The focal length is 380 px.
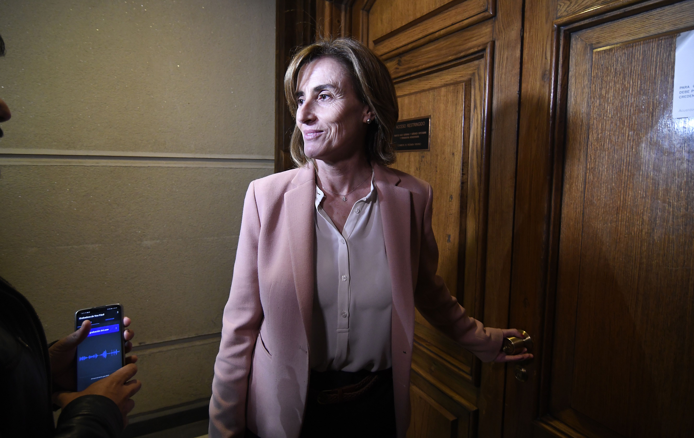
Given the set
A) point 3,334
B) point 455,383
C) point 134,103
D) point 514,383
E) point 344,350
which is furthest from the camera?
point 134,103

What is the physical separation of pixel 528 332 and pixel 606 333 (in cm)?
23

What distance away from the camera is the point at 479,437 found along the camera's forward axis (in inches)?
57.9

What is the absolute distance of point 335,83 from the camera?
1165mm

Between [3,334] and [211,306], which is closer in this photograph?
[3,334]

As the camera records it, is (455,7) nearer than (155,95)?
Yes

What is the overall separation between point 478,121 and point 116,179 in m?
1.78

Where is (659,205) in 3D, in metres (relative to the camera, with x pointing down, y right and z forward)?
(-0.03, 0.80, 0.96)

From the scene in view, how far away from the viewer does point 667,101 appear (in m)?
0.93

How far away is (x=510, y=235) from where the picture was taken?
4.25 feet

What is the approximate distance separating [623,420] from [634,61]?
0.98 m

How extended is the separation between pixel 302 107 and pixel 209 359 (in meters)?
1.76

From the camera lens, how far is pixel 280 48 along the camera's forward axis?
7.39 ft

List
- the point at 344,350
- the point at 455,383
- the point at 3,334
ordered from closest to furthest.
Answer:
the point at 3,334 → the point at 344,350 → the point at 455,383

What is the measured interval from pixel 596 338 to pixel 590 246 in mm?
269

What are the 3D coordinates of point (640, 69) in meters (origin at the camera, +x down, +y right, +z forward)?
(-0.39, 0.76, 0.98)

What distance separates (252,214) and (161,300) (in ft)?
4.40

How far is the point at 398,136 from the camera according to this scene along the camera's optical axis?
1.78 m

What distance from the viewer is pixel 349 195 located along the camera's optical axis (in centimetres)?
123

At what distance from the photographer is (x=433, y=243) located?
1261 millimetres

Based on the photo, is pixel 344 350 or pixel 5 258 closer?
pixel 344 350

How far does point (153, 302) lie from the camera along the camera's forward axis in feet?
6.89

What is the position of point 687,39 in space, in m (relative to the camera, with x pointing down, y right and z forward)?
(-0.43, 0.80, 0.89)
